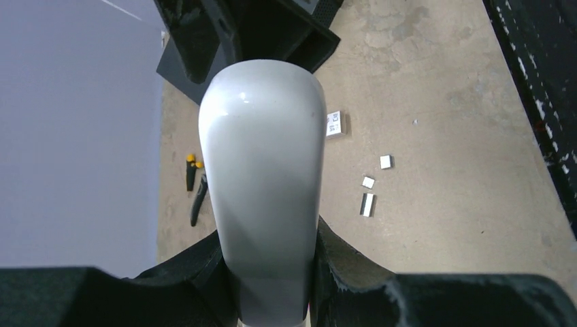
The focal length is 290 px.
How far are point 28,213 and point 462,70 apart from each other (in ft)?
2.39

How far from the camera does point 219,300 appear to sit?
8.9cm

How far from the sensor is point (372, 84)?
0.38m

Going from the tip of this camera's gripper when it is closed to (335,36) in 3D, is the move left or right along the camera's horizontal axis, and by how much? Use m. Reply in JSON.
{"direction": "right", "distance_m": 0.031}

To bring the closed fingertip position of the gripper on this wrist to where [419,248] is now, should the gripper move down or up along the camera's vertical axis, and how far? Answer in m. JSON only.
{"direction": "down", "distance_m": 0.063}

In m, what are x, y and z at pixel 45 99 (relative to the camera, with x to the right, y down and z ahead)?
(-0.513, -0.137, 0.599)

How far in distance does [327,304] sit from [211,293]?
0.105ft

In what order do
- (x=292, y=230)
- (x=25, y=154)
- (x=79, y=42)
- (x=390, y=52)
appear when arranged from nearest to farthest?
(x=292, y=230) < (x=390, y=52) < (x=25, y=154) < (x=79, y=42)

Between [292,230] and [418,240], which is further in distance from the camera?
[418,240]

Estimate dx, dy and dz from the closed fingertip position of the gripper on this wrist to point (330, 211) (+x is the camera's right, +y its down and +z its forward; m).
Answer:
(0.057, 0.035, 0.239)

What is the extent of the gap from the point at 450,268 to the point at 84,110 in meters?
0.76

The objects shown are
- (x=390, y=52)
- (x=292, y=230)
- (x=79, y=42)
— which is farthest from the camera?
(x=79, y=42)

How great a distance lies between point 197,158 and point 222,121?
22.92 inches

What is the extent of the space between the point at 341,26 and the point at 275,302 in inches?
16.53

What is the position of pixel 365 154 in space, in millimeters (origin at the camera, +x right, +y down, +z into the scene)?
(92, -14, 368)

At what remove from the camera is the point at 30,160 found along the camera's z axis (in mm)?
554

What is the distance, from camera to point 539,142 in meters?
0.26

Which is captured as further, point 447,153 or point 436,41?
point 436,41

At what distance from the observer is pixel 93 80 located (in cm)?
68.6

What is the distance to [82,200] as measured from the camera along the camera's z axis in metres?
0.60

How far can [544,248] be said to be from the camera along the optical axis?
246 millimetres

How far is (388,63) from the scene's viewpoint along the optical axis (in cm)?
37.0

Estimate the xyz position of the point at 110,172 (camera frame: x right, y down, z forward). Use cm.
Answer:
(-41.4, 1.3, 65.9)

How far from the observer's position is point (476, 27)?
31.0 cm

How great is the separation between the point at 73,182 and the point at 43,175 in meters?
0.05

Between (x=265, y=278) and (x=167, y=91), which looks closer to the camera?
(x=265, y=278)

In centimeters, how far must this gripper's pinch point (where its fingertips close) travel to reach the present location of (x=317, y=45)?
9.6
